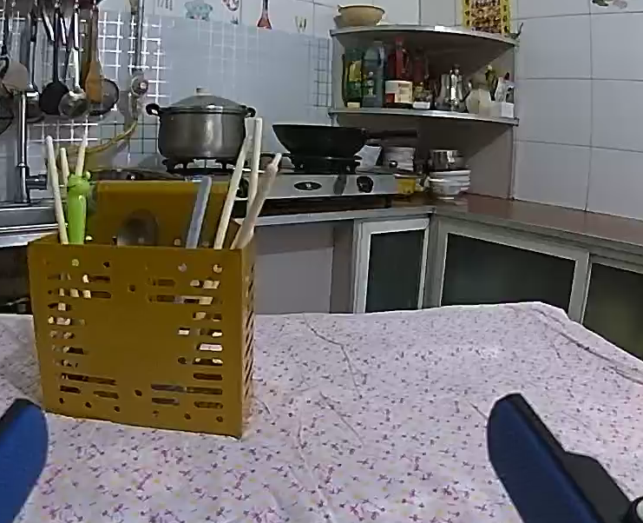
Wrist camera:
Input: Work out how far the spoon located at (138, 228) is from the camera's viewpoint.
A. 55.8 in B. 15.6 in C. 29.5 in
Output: B.
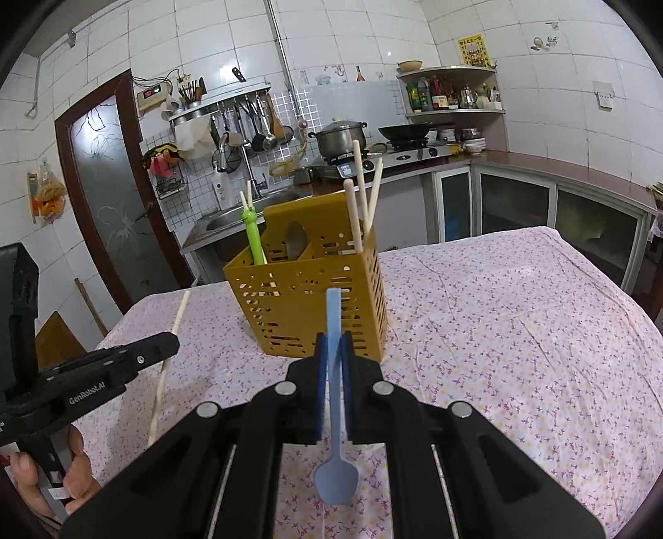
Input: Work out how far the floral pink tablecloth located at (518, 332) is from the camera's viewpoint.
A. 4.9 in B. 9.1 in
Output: B.
